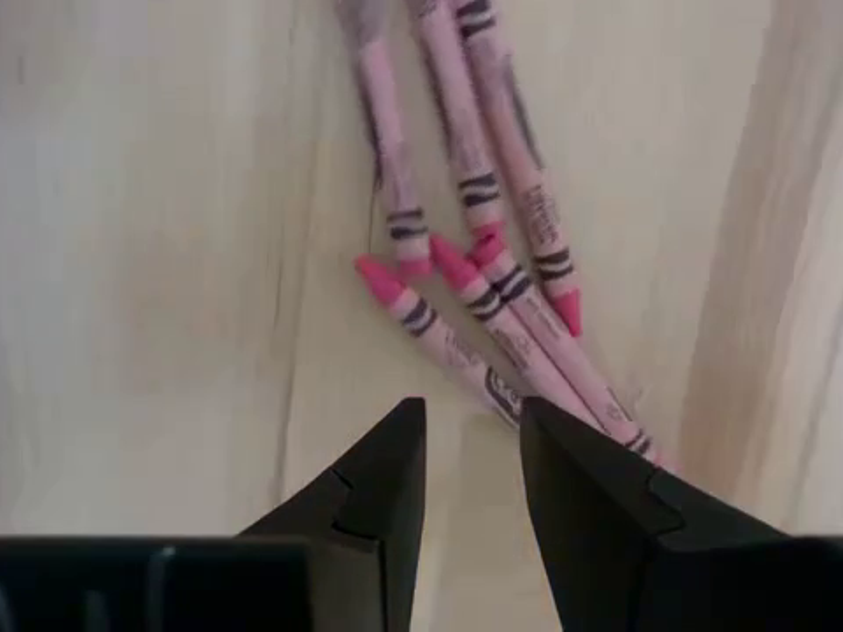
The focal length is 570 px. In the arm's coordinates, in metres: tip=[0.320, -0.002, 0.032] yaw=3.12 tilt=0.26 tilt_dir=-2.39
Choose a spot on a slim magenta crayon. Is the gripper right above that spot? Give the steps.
Slim magenta crayon: at (367, 25)
Where the gripper would land: (439, 367)
Offset right in the picture ≈ -0.018 m
Offset up in the picture ≈ 0.080 m
Picture right, in the arm's axes = (cos(yaw), sin(yaw)) = (cos(3.12), sin(3.12)) = (-1.000, 0.022)
Picture up, in the arm's axes = (-sin(yaw), cos(yaw)) = (-0.022, -1.000)
Move = offset right × picture right + offset up × picture up = -0.018 × (-1.000, 0.022) + 0.080 × (-0.022, -1.000) = (0.016, -0.080) m
Target = tip + move = (0.320, -0.002) + (0.016, -0.080) = (0.336, -0.082) m
Length of the move = √(0.016² + (-0.080)²) = 0.082 m
Lined up (within 0.02 m)? 0.082 ≥ 0.02, so no
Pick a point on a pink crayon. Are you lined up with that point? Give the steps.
Pink crayon: at (485, 44)
Where the gripper would land: (439, 367)
Offset right in the picture ≈ 0.009 m
Offset up in the picture ≈ 0.077 m
Picture right, in the arm's axes = (cos(yaw), sin(yaw)) = (cos(3.12), sin(3.12)) = (-1.000, 0.022)
Picture up, in the arm's axes = (-sin(yaw), cos(yaw)) = (-0.022, -1.000)
Move = offset right × picture right + offset up × picture up = 0.009 × (-1.000, 0.022) + 0.077 × (-0.022, -1.000) = (-0.011, -0.077) m
Target = tip + move = (0.320, -0.002) + (-0.011, -0.077) = (0.309, -0.079) m
Length of the move = √((-0.011)² + (-0.077)²) = 0.078 m
Lined up (within 0.02 m)? 0.078 ≥ 0.02, so no
